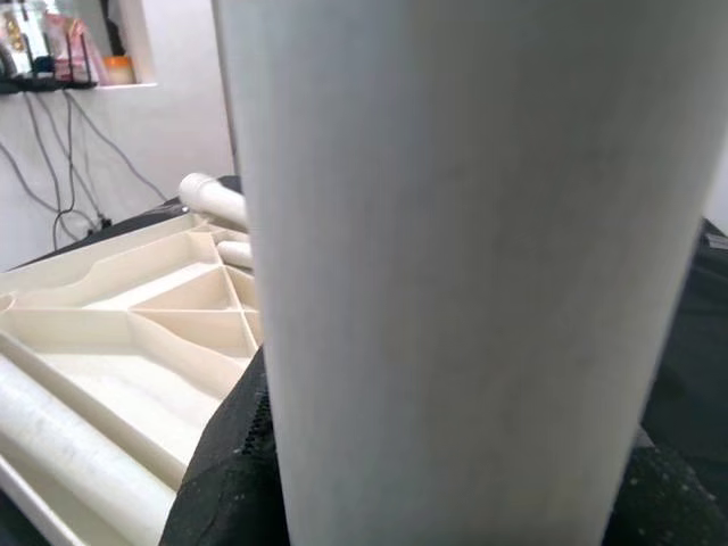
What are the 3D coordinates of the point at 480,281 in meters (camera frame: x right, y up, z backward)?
(0.012, -0.002, -0.048)

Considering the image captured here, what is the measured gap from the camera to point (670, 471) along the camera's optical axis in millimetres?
64

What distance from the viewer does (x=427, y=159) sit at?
4.3 cm

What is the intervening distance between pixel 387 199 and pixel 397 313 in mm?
13

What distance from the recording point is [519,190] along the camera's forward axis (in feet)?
0.146

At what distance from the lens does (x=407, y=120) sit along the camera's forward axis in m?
0.042

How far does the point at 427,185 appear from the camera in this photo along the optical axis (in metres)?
0.044

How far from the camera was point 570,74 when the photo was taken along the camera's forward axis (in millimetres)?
40

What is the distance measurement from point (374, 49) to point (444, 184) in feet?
0.044

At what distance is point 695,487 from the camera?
6.2 cm

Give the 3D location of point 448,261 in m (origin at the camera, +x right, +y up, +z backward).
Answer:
(0.009, 0.000, -0.048)

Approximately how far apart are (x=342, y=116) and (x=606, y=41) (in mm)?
24

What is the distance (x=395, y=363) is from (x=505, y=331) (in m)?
0.013

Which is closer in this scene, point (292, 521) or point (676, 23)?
point (676, 23)

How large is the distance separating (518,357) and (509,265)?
0.011 m

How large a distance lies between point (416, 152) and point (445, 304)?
17 millimetres

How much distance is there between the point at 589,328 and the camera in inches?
2.01

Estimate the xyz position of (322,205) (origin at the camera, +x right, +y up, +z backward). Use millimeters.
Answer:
(-4, 6, -47)

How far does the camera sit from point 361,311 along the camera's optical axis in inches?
2.03

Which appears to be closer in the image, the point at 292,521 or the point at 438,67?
the point at 438,67
